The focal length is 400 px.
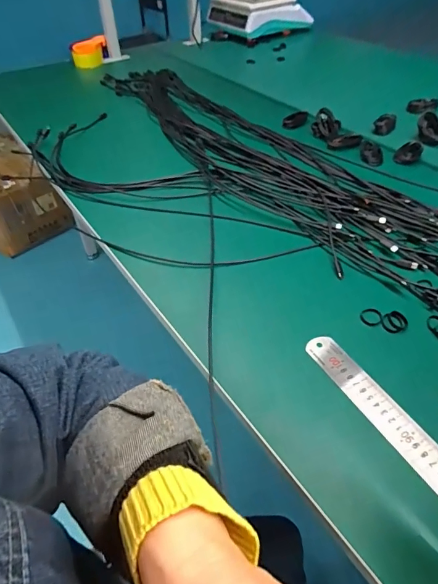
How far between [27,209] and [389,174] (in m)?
1.70

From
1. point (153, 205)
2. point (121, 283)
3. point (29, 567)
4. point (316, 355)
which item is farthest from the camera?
point (121, 283)

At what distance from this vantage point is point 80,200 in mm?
748

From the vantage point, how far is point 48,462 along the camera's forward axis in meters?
0.23

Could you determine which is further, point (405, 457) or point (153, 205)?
point (153, 205)

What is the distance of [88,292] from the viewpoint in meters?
2.07

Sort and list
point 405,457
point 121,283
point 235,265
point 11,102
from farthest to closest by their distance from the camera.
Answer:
point 121,283 > point 11,102 > point 235,265 > point 405,457

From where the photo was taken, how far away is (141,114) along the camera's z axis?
1.05m

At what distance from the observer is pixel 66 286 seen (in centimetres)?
211.1

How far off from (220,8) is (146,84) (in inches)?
28.02

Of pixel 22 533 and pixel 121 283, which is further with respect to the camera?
pixel 121 283

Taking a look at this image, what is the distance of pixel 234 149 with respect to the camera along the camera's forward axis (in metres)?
0.87

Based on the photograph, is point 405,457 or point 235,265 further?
point 235,265

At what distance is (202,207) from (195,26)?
3.603 feet

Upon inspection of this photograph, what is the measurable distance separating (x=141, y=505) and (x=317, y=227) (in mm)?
528

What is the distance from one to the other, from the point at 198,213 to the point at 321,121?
41.6cm

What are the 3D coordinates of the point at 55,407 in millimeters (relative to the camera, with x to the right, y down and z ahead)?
(-100, 71, 246)

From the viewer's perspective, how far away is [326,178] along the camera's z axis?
2.499 feet

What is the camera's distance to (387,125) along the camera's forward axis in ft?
3.03

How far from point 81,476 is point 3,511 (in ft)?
0.16

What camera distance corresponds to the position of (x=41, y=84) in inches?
55.78

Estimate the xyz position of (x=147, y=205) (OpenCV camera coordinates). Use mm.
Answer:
(-130, -158, 735)

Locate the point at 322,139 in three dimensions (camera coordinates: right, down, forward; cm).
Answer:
(23.2, -34.3, 90.7)
